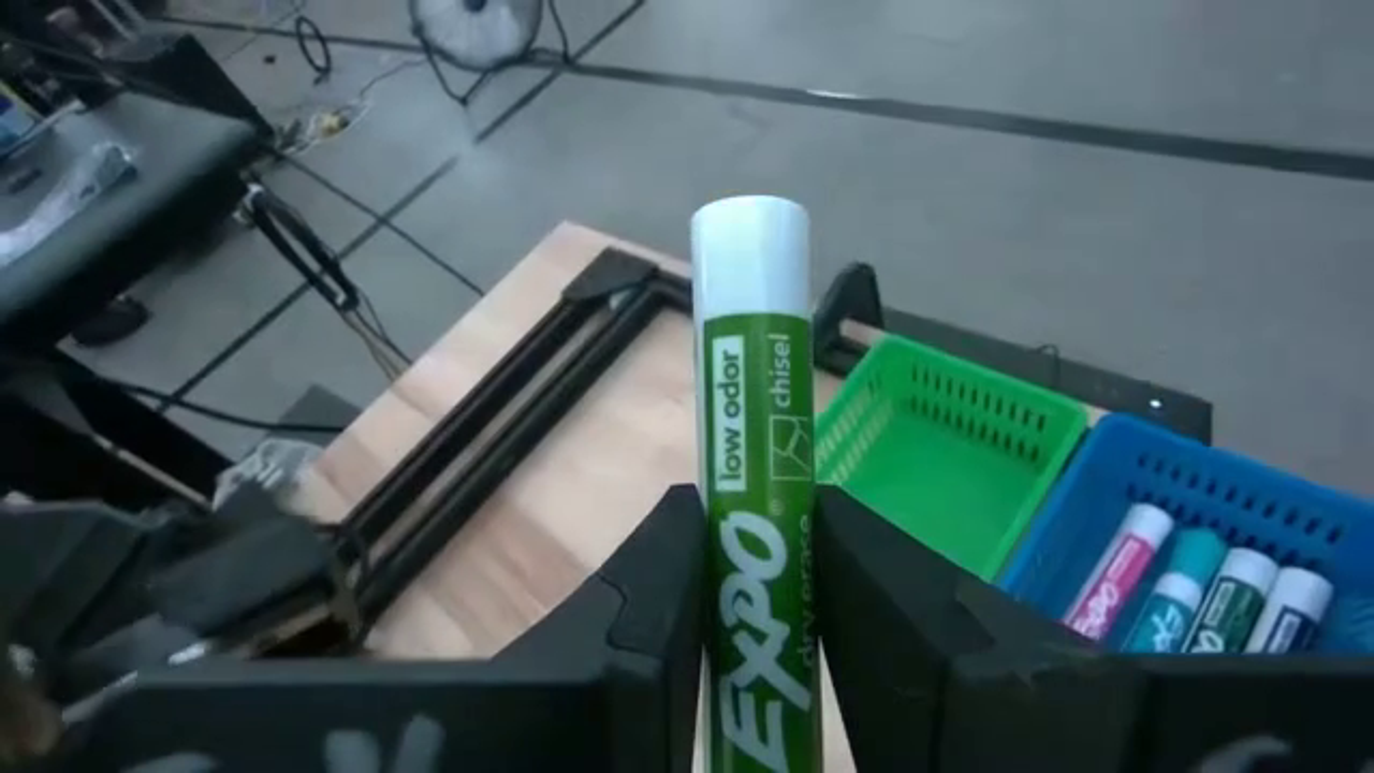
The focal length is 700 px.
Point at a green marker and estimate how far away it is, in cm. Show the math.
Position in the image: (754, 409)
Endpoints: (701, 486), (813, 483)
Apparent span = √((813 - 701)² + (486 - 483)²) = 112 px
True span ≈ 1.5 cm
Distance = focal length · true span / apparent span = 700 · 1.5 / 112 = 9.4 cm
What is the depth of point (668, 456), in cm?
45.9
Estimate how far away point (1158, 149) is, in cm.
162.4
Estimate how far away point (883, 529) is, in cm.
8.8
